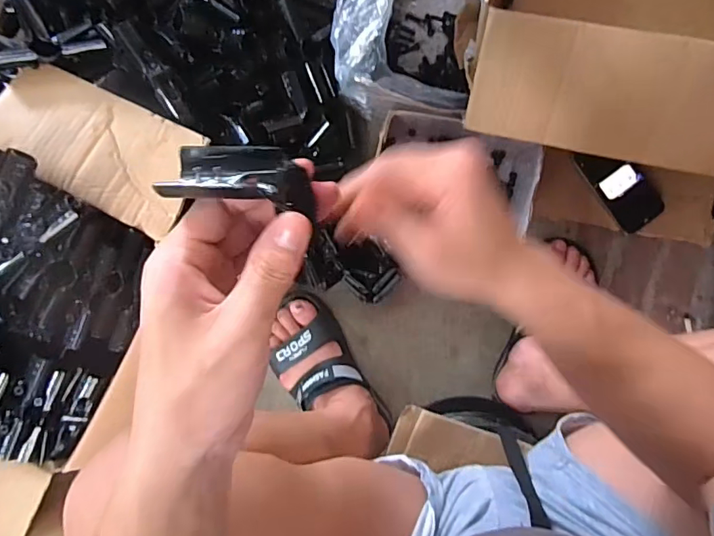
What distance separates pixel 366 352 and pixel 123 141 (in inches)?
16.99

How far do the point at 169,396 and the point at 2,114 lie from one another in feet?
1.857

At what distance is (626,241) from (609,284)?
0.223ft

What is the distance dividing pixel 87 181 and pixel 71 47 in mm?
171

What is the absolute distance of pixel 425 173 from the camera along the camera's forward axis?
27.6 centimetres

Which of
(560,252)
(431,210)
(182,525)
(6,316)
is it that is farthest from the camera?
(560,252)

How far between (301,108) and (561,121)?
315 millimetres

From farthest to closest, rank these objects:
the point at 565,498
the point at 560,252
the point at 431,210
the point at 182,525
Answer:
the point at 560,252
the point at 565,498
the point at 431,210
the point at 182,525

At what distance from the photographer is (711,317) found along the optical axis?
2.380 ft

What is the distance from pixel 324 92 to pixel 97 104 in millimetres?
282

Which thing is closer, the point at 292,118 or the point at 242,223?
the point at 242,223

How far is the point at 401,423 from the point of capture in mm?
642

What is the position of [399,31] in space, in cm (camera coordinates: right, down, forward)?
(6.1, -34.0, 69.4)

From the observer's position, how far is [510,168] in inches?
27.88

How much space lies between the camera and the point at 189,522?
0.241 m

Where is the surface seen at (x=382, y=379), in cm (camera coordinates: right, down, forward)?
(3.9, 16.6, 74.8)

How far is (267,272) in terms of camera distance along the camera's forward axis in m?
0.221

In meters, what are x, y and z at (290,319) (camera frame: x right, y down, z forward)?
(-0.093, 0.072, 0.701)

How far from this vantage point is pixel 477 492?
1.690 ft

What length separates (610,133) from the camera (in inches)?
22.05

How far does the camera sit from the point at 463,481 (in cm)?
53.6

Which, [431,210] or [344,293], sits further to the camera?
[344,293]

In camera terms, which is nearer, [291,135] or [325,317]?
[291,135]
